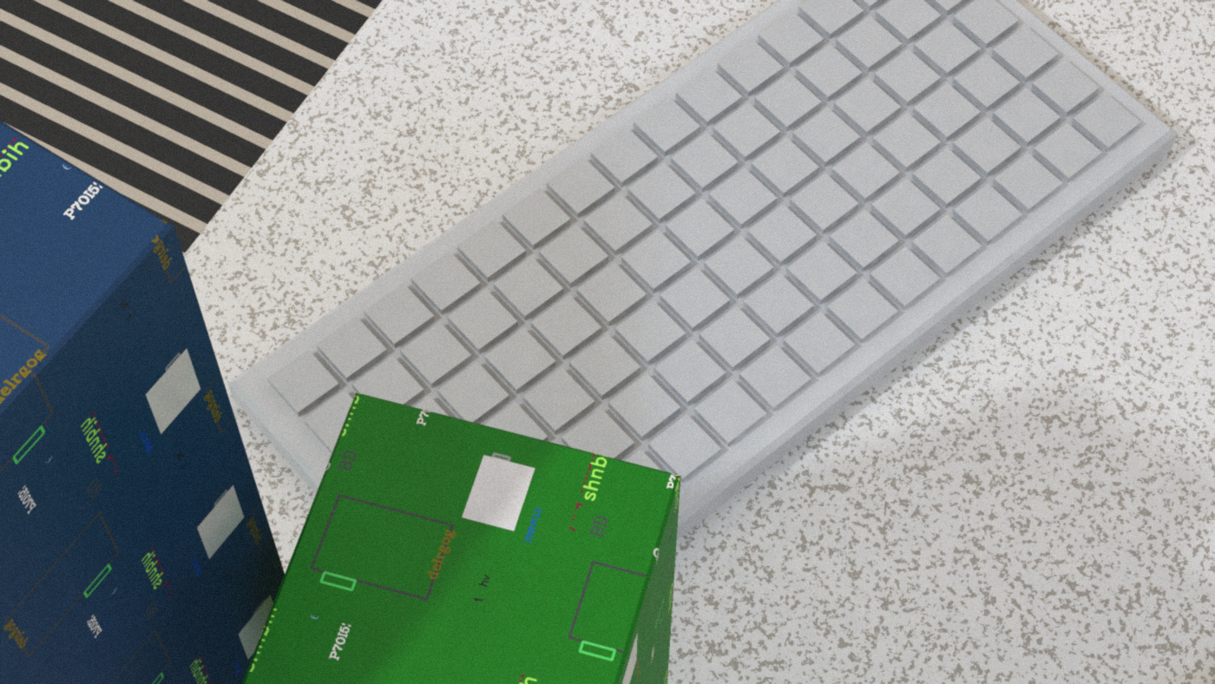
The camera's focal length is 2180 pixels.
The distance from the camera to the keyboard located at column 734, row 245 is 70.9cm.
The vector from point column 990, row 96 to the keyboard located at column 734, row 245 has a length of 10.7cm.
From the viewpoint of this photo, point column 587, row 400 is 68.0cm away.
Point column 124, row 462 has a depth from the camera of 41.2cm.
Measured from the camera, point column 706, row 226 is 71.2cm away.
